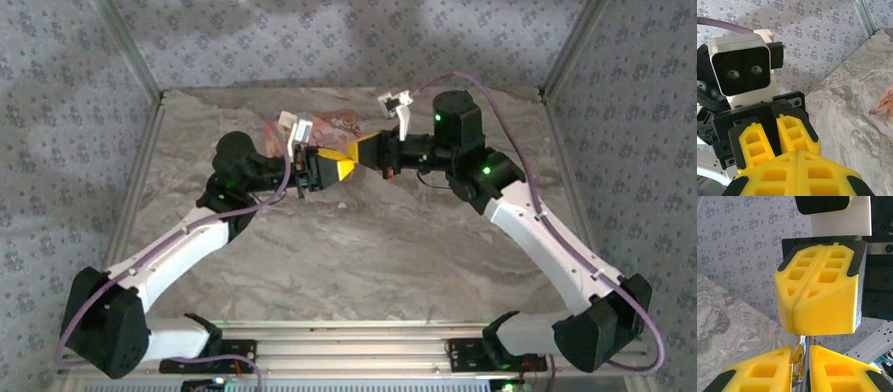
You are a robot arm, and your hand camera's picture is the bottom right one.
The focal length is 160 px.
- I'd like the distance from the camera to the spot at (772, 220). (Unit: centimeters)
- 64.9 cm.
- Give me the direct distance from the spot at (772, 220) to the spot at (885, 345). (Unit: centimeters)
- 59.3 cm.
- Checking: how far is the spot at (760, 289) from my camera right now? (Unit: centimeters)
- 75.3 cm.
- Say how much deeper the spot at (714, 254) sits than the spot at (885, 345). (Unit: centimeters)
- 32.7 cm.
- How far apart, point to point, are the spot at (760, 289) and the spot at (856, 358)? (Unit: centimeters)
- 50.0 cm.
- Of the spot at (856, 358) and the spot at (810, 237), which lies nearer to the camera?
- The spot at (810, 237).
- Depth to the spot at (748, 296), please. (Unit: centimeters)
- 77.3 cm.
